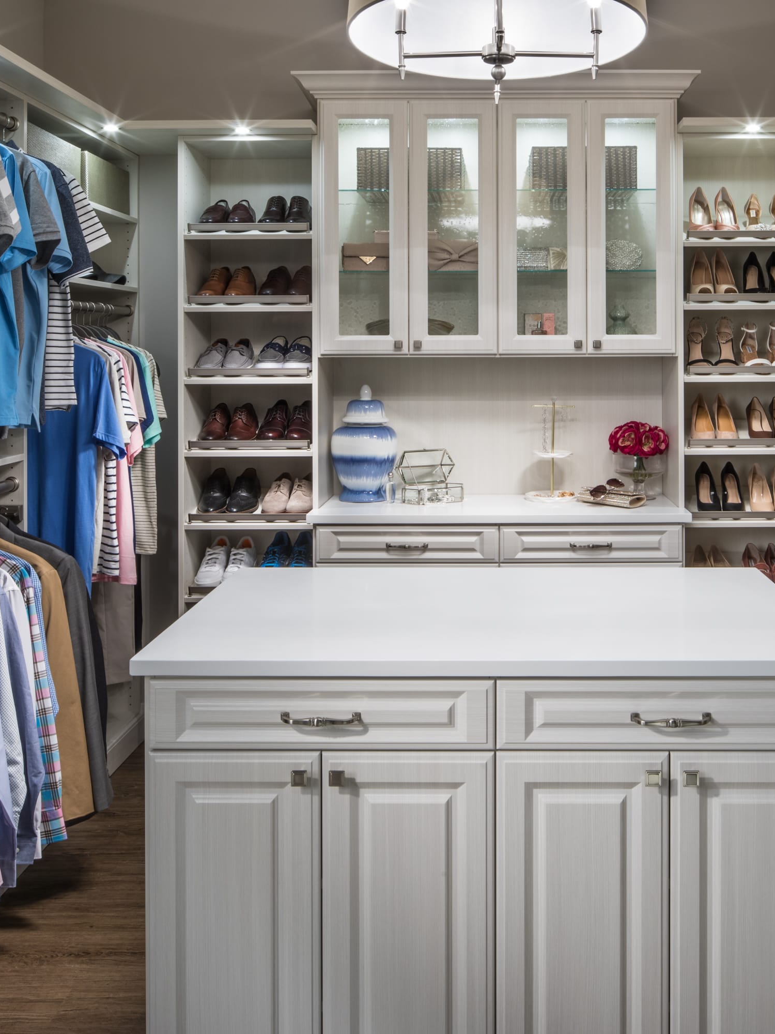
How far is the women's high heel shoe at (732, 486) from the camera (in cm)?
402.3
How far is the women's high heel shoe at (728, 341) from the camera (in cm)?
400.4
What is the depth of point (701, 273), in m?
3.95
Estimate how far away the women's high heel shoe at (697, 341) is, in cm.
400.4
